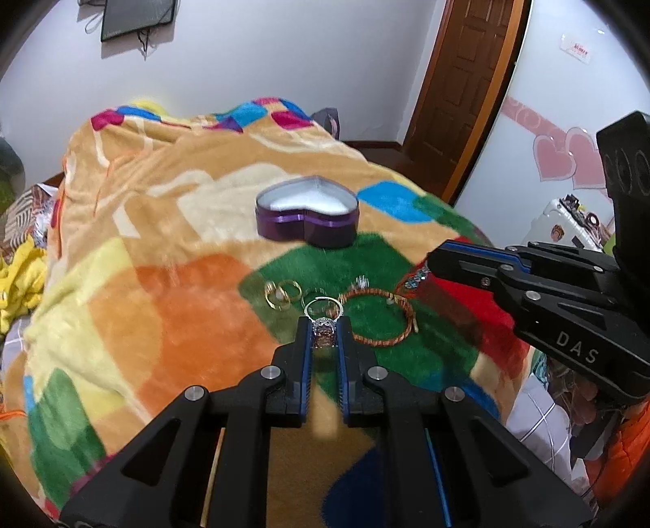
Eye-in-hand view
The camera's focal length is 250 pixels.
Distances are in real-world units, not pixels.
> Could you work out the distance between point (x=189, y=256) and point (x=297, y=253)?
9.9 centimeters
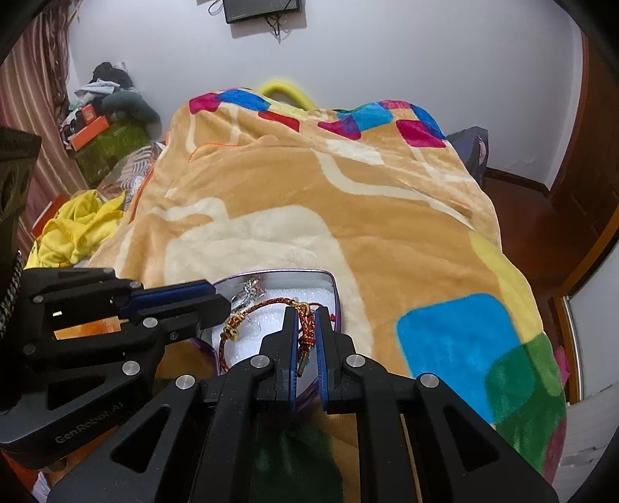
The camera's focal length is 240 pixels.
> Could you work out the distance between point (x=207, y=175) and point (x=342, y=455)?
31.9 centimeters
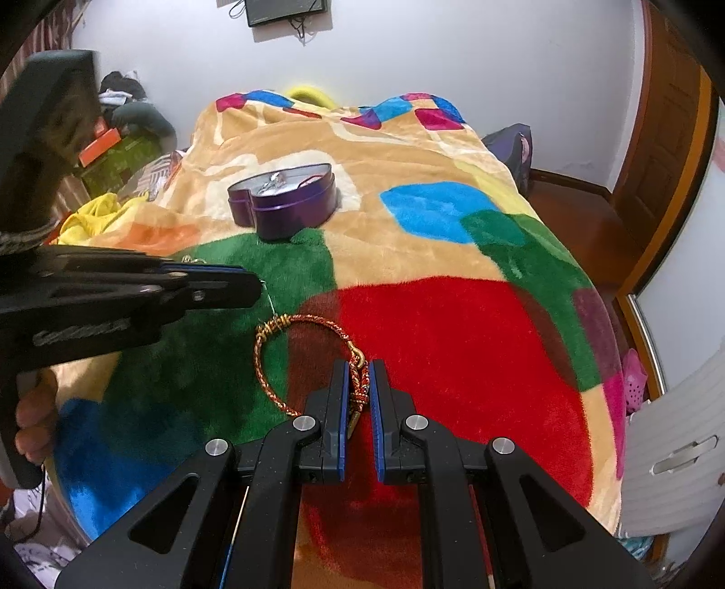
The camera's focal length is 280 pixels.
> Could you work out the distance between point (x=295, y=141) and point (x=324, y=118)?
40.0 centimeters
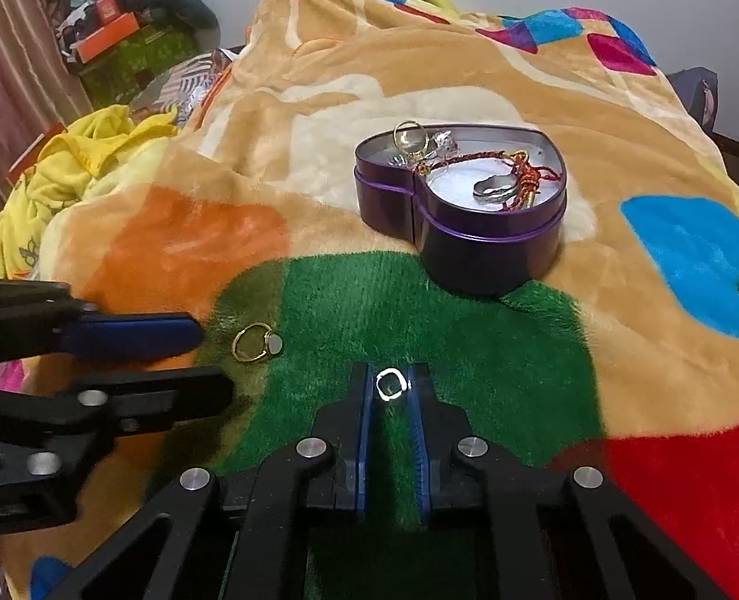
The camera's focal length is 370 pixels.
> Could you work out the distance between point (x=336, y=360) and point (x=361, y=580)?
7.7 centimeters
